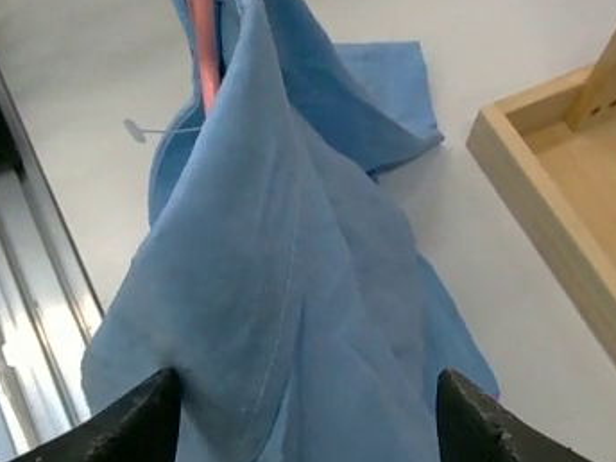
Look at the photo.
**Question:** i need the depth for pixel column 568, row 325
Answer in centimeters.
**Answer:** 54.1 cm

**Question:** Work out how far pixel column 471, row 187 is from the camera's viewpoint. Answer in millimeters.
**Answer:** 600 mm

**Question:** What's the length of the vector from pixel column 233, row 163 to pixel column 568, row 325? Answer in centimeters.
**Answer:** 46.4 cm

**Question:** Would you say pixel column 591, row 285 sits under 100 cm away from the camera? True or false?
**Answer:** true

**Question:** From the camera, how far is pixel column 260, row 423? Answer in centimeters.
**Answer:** 15.7 cm

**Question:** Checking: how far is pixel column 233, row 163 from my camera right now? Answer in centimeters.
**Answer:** 14.2 cm

